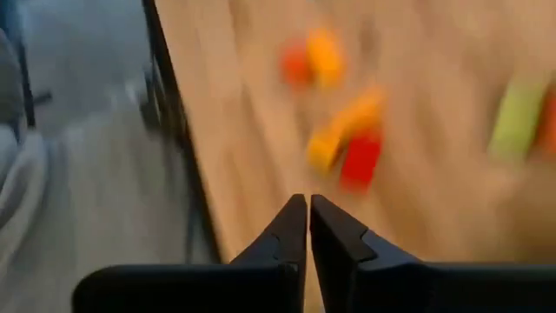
fingertips → the red block @ (363, 148) (cm): 17.6
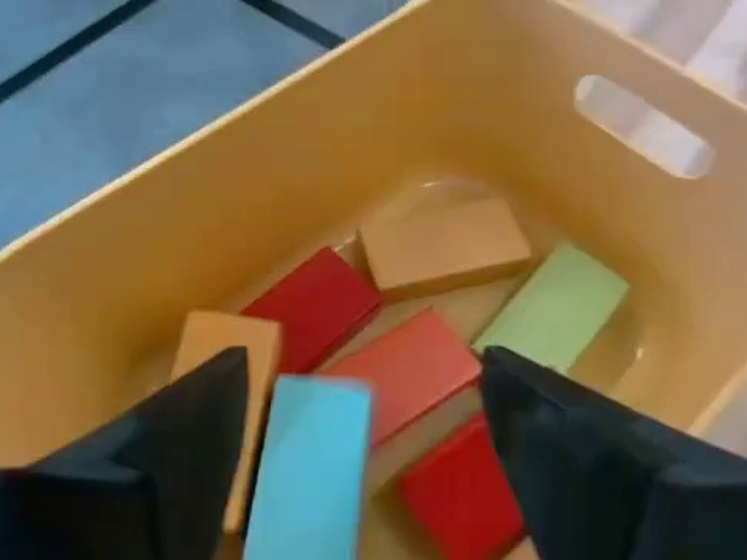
fingertips → the red cube @ (453, 487) (cm): 6.5
